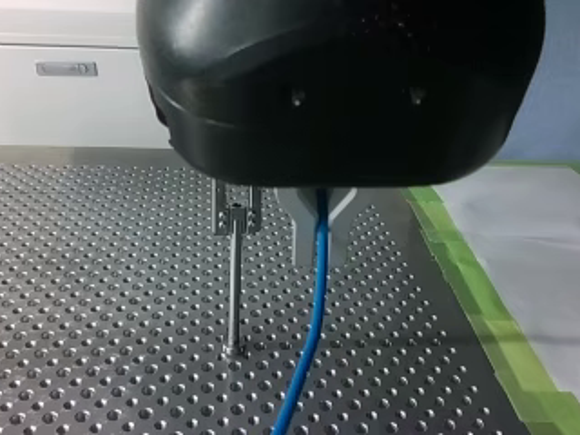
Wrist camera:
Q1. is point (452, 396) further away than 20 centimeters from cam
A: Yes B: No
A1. A

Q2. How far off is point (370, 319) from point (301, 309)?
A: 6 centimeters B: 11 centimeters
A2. A

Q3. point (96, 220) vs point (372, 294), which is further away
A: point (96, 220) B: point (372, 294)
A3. A

